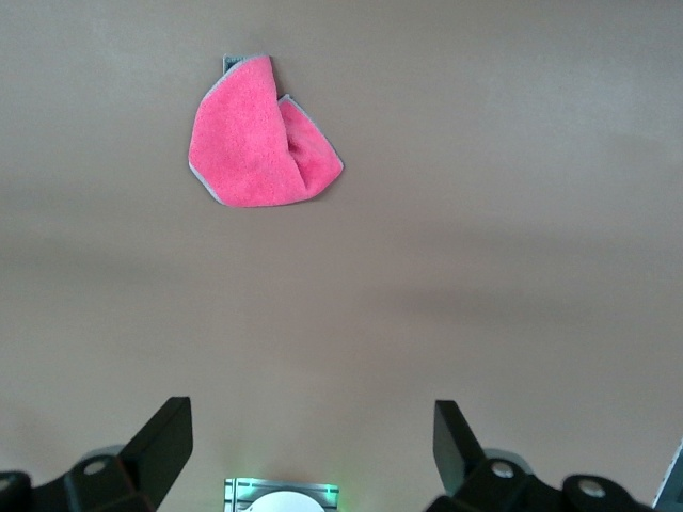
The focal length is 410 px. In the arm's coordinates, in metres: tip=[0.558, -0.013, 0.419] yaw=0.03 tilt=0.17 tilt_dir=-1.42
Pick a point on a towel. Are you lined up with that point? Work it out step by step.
Towel: at (259, 154)
Going straight down, the gripper lands at: (326, 216)
Error right in the image ≈ -0.081 m
Error up in the image ≈ 0.085 m
Image right, in the arm's axes = (cos(yaw), sin(yaw)) = (cos(0.03), sin(0.03)) = (1.000, 0.030)
Image up, in the arm's axes = (-sin(yaw), cos(yaw)) = (-0.030, 1.000)
Move = error right × image right + error up × image up = -0.081 × (1.000, 0.030) + 0.085 × (-0.030, 1.000) = (-0.084, 0.083) m
New position = tip + move = (0.558, -0.013) + (-0.084, 0.083) = (0.474, 0.070) m
Distance to move = √((-0.084)² + 0.083²) = 0.118 m
Lined up (within 0.02 m)? 0.118 ≥ 0.02, so no
